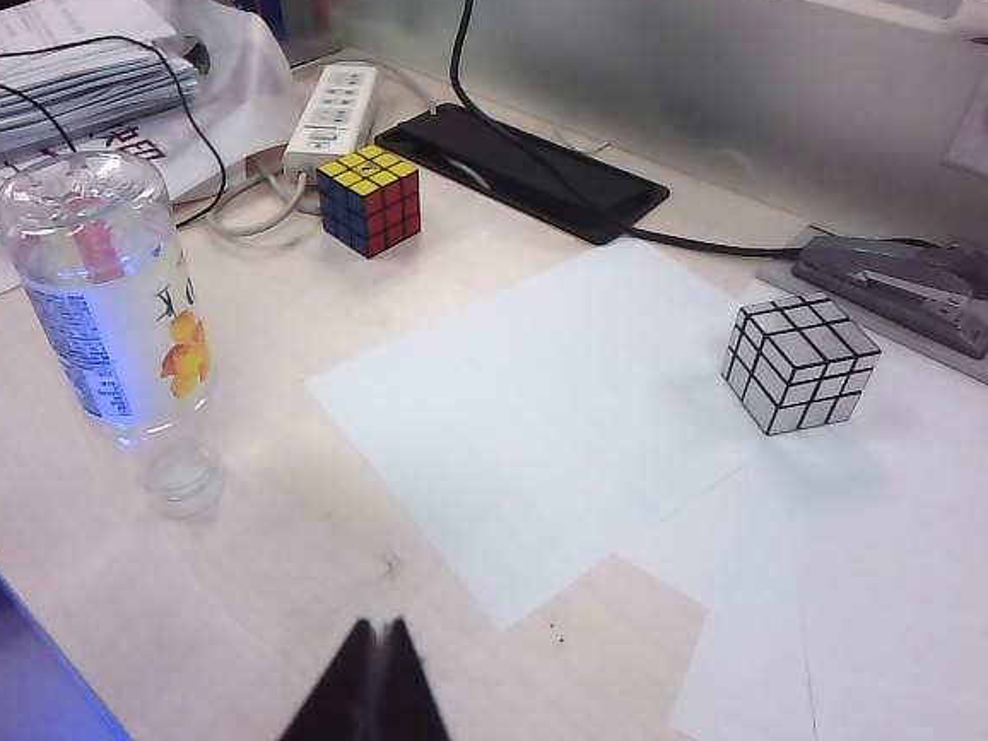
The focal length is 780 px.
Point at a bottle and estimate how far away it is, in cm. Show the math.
Location: (113, 317)
Endpoints: (60, 365), (193, 300)
Span in pixels = √((193 − 60)² + (365 − 300)²) = 148 px
True span ≈ 6.2 cm
Depth = focal length × true span / span in pixels = 780 × 6.2 / 148 = 32.7 cm
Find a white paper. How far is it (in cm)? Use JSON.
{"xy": [552, 413], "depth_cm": 48.9}
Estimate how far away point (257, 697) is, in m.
0.358
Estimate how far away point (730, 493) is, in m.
0.443
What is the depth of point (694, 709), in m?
0.354
